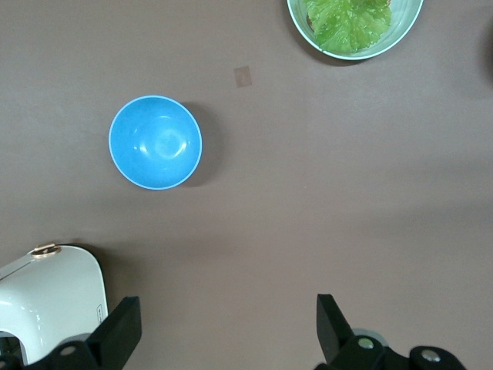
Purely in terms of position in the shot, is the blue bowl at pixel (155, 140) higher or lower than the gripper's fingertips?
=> higher
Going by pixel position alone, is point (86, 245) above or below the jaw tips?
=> above
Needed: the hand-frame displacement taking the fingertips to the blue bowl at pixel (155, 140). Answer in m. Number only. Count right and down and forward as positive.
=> -0.14, -0.11, 0.32
